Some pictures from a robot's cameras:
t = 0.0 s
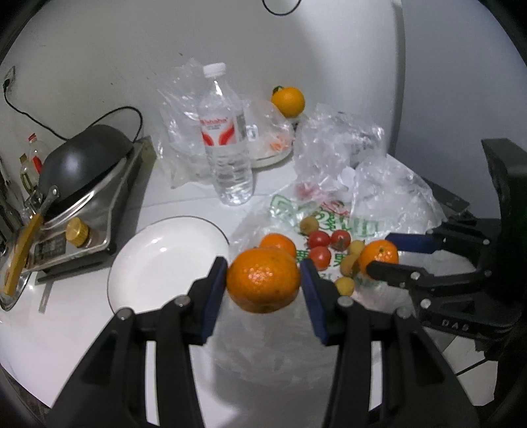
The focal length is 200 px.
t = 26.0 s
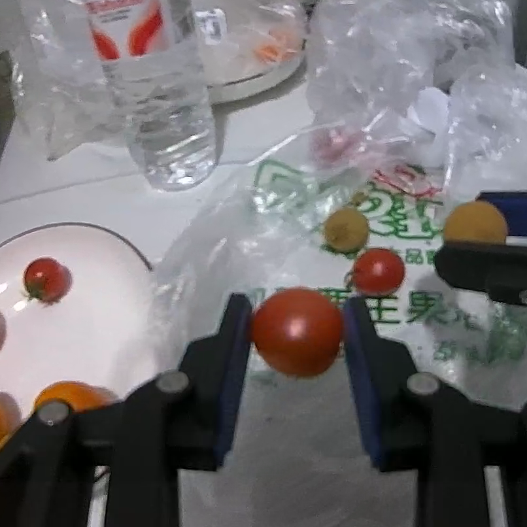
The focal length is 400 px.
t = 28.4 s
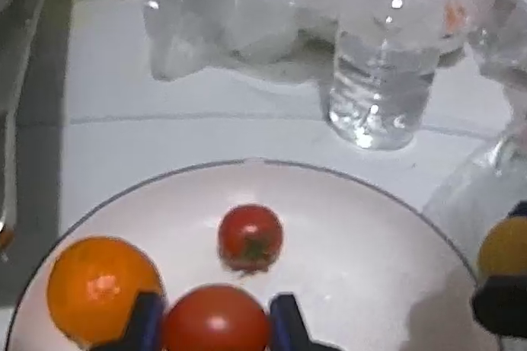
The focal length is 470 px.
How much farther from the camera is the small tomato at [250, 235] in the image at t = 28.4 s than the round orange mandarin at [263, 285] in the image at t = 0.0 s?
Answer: 8.9 cm
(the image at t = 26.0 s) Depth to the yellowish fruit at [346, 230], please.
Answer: 22.8 cm
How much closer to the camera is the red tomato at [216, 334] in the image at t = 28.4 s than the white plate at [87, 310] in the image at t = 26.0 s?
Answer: 10.4 cm
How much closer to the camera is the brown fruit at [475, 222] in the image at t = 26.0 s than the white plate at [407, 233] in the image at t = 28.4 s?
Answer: 5.2 cm
